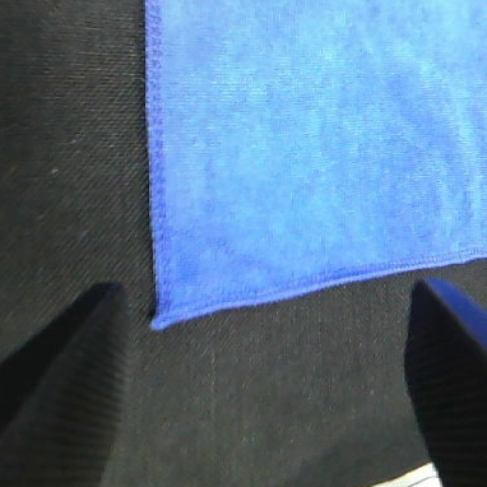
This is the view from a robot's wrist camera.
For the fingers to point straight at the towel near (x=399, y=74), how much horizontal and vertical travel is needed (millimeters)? Right 62 millimetres and up 9 millimetres
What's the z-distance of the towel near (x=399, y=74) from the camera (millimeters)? 284 millimetres
